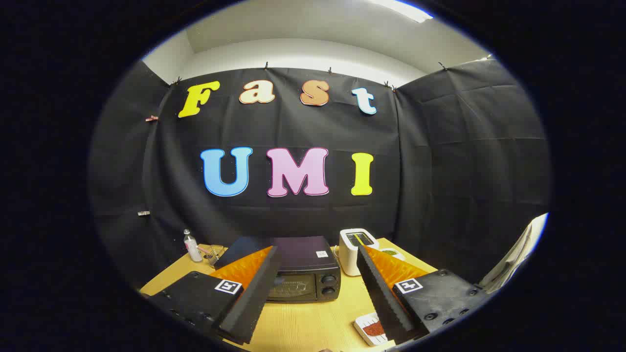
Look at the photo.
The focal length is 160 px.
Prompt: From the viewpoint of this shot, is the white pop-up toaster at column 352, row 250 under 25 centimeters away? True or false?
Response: false

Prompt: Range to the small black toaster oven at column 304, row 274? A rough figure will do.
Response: Looks like 32 centimeters.

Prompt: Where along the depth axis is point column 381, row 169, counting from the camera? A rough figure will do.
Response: Depth: 104 centimeters.

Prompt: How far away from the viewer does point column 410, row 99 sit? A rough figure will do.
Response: Somewhere near 98 centimeters.

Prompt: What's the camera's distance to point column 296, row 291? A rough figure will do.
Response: About 32 centimeters from the camera.

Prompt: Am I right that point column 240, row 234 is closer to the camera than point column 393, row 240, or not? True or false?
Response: true

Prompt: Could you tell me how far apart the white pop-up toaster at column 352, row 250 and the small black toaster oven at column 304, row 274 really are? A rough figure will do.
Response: My estimate is 22 centimeters.

